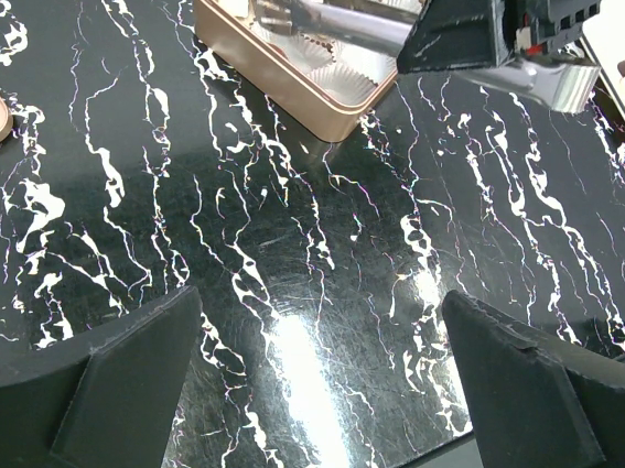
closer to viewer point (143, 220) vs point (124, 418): point (124, 418)
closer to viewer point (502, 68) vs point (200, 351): point (502, 68)
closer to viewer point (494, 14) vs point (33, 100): point (494, 14)
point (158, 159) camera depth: 14.6 inches
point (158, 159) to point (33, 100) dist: 4.3 inches
